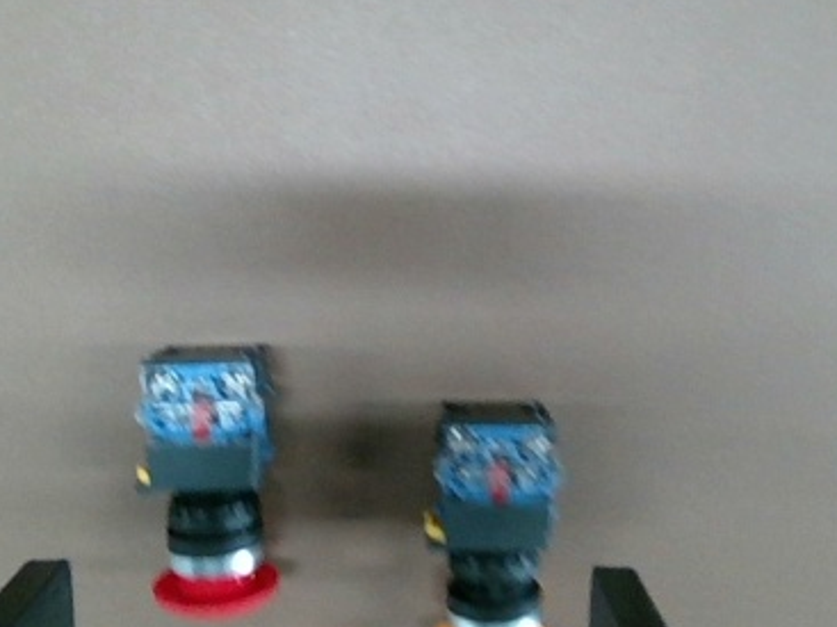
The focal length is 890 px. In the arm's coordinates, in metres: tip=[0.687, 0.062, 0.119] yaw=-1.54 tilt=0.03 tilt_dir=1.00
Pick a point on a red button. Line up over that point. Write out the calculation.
Red button: pixel (208, 505)
Going straight down, the gripper lands at: (369, 416)
Offset right in the picture ≈ -0.048 m
Offset up in the picture ≈ -0.020 m
Picture right, in the arm's axes = (cos(yaw), sin(yaw)) = (cos(-1.54), sin(-1.54)) = (0.031, -1.000)
Picture up, in the arm's axes = (-sin(yaw), cos(yaw)) = (1.000, 0.031)
Move = offset right × picture right + offset up × picture up = -0.048 × (0.031, -1.000) + (-0.020) × (1.000, 0.031) = (-0.021, 0.047) m
Target = tip + move = (0.687, 0.062) + (-0.021, 0.047) = (0.666, 0.109) m
Length of the move = √((-0.021)² + 0.047²) = 0.051 m
Lined up to begin with (within 0.02 m)? 0.051 ≥ 0.02, so no
